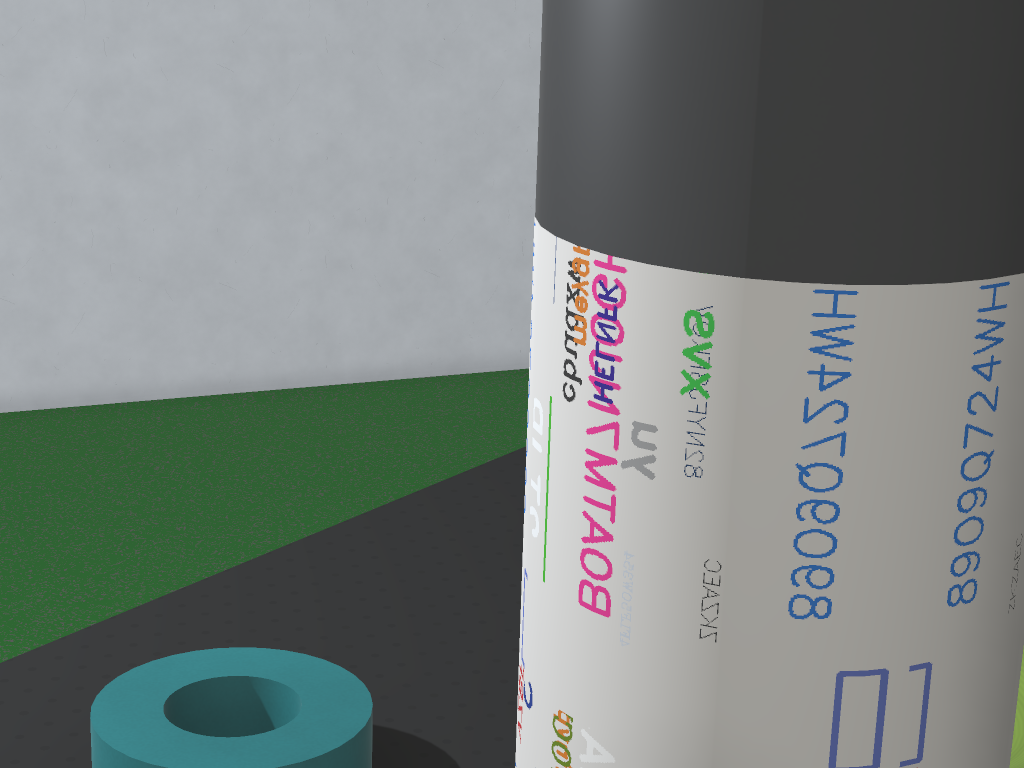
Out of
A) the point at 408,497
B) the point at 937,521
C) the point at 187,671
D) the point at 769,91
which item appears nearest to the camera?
the point at 769,91

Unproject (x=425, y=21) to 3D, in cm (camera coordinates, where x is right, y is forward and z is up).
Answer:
(-13.4, 293.2, 56.2)

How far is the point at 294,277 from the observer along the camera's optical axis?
296.4 centimetres

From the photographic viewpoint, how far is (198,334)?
293.0 cm

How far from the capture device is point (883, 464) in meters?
0.283

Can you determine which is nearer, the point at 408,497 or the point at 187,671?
the point at 187,671

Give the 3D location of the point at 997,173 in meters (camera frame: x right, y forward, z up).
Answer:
(0.071, 0.276, 0.031)

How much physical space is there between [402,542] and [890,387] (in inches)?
13.08

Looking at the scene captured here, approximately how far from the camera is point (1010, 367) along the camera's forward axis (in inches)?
11.39

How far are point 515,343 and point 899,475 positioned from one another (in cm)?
286.2

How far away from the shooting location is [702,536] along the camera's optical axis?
29.0cm

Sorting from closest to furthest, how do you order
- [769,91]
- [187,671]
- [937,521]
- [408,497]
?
1. [769,91]
2. [937,521]
3. [187,671]
4. [408,497]

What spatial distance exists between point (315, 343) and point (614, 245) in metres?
2.741

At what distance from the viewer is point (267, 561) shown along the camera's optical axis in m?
0.577

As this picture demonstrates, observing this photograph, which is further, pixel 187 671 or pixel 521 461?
pixel 521 461

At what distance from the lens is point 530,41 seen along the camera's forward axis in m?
3.008

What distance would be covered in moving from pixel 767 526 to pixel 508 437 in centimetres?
252.2

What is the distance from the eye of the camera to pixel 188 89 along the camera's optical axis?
2.819m

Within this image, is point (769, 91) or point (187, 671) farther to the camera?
point (187, 671)

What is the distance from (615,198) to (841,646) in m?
0.077

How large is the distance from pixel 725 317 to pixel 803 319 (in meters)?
0.011

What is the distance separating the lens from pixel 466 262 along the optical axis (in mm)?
3070

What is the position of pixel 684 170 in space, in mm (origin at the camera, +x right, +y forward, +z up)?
(25, 277, 31)
